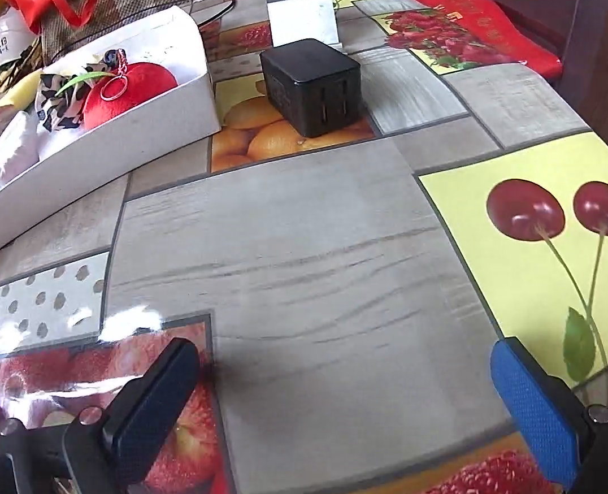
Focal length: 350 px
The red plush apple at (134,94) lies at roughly 6.7 inches from the camera.
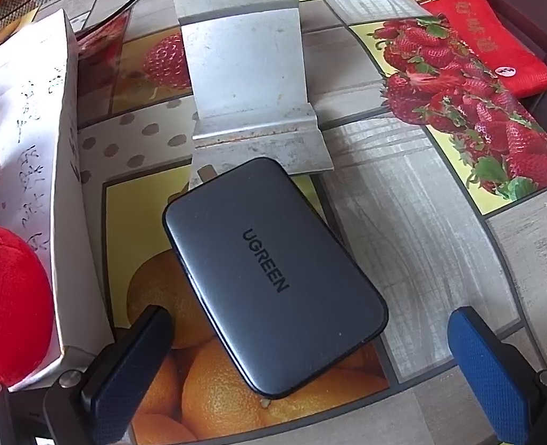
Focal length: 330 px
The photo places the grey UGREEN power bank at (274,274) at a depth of 3.3 inches.
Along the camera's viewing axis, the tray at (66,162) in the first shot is 6.3 inches out.
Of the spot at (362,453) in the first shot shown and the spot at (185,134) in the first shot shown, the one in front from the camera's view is the spot at (362,453) in the first shot shown.
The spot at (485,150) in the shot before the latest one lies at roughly 6.2 inches from the camera.
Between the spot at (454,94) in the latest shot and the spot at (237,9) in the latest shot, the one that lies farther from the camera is the spot at (454,94) in the latest shot.
